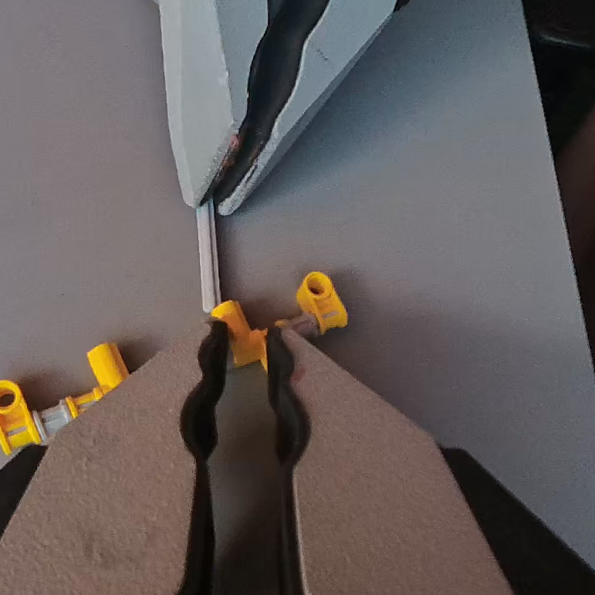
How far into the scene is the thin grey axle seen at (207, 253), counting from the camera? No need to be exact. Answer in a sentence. Relative to the camera, the thin grey axle seen at (207, 253) sits at a depth of 0.16 m.
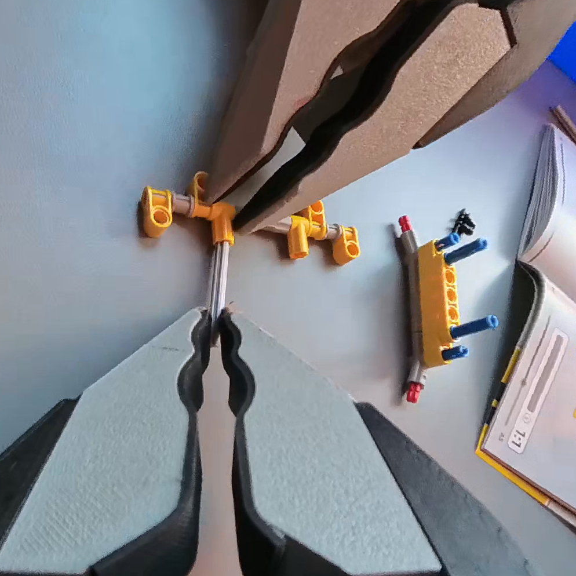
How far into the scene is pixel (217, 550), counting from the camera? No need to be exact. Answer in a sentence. Relative to the camera, pixel (217, 550) sits at a depth of 0.13 m.
